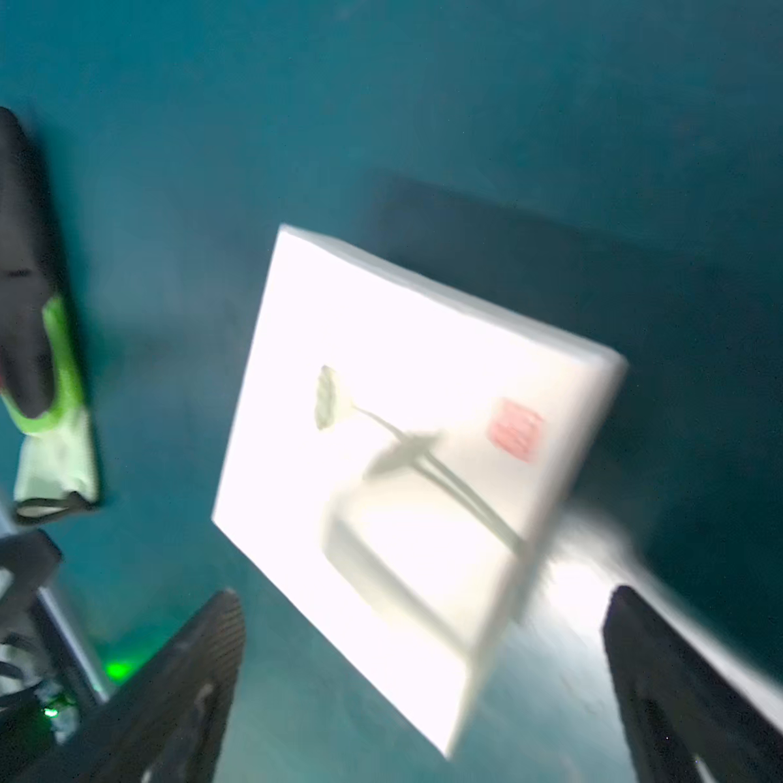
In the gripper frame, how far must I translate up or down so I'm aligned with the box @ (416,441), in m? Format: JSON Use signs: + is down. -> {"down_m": -0.033}
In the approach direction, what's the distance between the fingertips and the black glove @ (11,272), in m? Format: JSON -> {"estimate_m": 0.197}
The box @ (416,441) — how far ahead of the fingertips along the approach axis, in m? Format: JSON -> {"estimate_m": 0.019}
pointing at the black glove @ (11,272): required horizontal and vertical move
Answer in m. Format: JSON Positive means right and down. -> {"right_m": -0.243, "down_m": -0.023}
